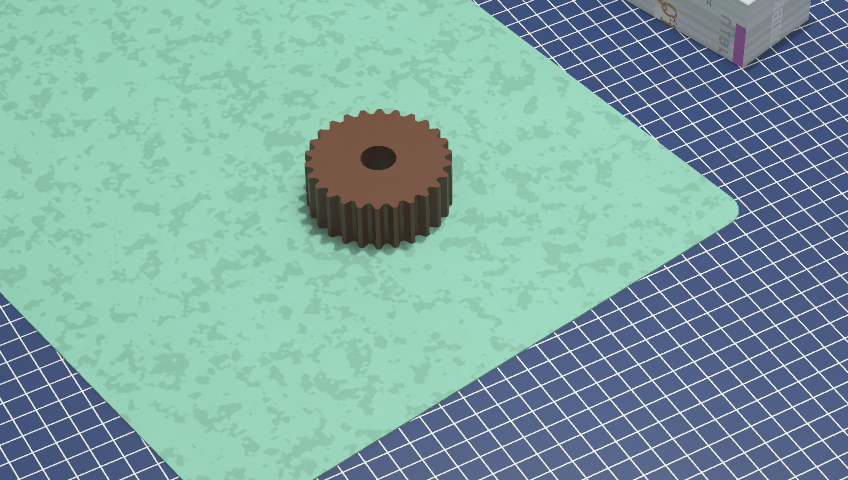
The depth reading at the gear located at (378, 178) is one hundred four centimetres.
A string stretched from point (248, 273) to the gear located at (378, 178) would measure seven centimetres.
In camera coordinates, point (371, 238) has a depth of one hundred four centimetres.
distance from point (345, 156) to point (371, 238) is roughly four centimetres
